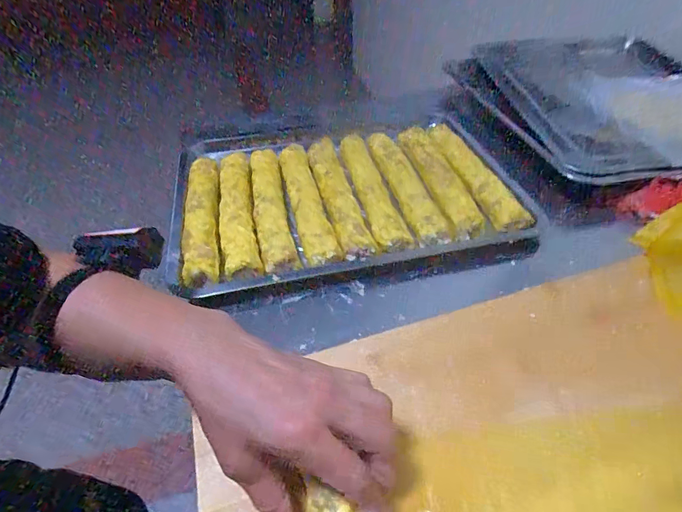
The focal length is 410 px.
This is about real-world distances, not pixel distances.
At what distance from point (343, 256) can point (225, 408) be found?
229 mm

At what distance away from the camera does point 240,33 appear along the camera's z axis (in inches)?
17.53

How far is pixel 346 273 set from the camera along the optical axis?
1.419 feet

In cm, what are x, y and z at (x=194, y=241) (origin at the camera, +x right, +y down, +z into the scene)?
(-15.9, -1.5, 44.6)

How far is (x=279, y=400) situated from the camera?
0.241m

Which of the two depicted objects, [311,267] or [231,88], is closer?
[311,267]

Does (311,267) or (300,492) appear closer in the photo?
(300,492)

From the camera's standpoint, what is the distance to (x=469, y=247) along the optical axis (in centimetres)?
45.2

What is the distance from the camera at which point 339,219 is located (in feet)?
1.564

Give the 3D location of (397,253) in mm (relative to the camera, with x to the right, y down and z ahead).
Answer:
(61, -3, 445)

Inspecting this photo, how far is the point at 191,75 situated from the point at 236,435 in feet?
1.614

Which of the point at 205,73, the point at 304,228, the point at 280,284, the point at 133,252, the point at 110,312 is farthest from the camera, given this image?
the point at 205,73

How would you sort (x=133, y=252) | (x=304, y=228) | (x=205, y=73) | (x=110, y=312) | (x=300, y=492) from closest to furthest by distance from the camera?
(x=300, y=492), (x=110, y=312), (x=133, y=252), (x=304, y=228), (x=205, y=73)

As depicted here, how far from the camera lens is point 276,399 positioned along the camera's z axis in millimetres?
241

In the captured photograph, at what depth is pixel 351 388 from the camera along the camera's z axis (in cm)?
26.2

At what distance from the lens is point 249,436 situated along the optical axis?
23.3 centimetres

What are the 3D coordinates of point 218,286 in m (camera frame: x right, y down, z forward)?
(-0.123, 0.030, 0.416)

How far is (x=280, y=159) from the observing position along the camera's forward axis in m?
0.572

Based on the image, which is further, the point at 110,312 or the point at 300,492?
the point at 110,312

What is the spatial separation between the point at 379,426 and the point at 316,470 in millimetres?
46

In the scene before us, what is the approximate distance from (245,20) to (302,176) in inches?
7.46

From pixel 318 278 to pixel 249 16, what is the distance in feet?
0.889

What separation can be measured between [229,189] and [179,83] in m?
0.179
